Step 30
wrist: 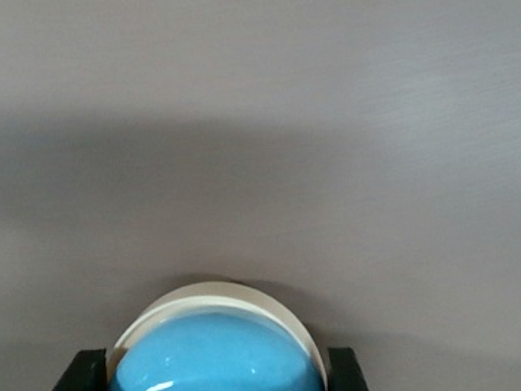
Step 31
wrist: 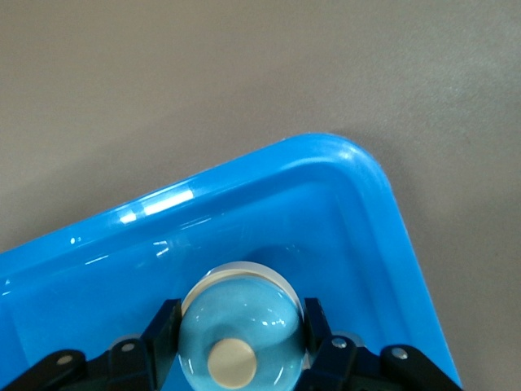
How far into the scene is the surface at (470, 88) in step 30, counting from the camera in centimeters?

16.8 centimetres

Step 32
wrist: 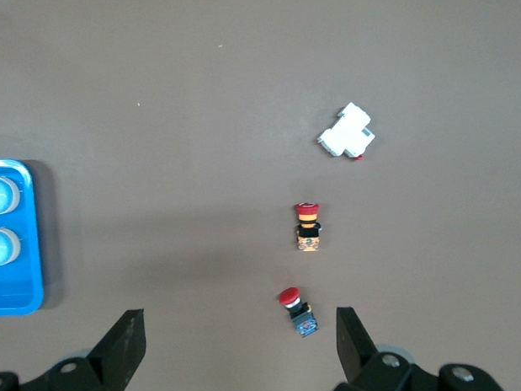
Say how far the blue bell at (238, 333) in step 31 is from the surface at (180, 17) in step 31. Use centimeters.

17.9 centimetres

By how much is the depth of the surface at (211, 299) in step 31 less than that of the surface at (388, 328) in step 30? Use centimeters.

4.1 centimetres

